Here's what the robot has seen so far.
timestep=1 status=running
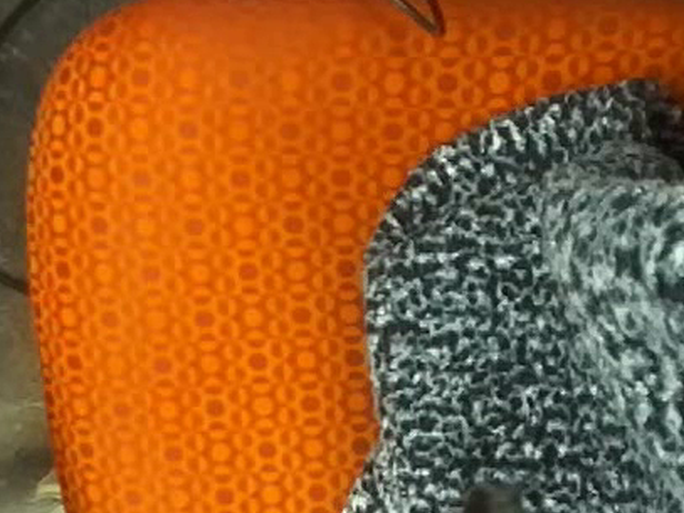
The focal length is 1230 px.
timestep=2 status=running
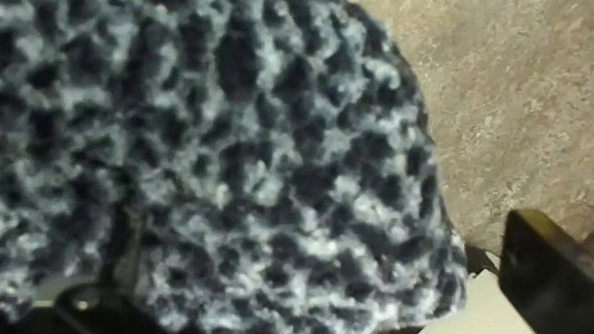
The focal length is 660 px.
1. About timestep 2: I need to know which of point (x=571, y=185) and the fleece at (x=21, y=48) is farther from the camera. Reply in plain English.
point (x=571, y=185)
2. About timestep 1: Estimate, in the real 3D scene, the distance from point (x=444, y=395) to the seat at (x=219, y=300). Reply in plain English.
Estimated: 163 millimeters.
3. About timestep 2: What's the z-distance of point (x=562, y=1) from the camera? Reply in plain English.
It's 1258 millimeters away.
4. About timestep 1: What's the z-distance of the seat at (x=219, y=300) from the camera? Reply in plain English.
Its depth is about 773 millimeters.
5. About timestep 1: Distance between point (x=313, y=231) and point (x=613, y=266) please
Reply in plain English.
~404 millimeters
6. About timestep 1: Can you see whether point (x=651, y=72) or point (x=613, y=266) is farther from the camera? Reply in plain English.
Point (x=651, y=72) is further away.
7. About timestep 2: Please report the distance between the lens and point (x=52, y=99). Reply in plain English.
The camera is 125 millimeters from point (x=52, y=99).
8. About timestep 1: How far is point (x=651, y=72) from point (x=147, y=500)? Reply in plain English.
I'd say 417 millimeters.
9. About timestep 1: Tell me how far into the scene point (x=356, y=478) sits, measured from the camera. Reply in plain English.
768 millimeters.
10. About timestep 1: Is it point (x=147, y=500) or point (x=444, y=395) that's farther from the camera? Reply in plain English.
point (x=147, y=500)
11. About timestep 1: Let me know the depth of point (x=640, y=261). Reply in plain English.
Around 336 millimeters.
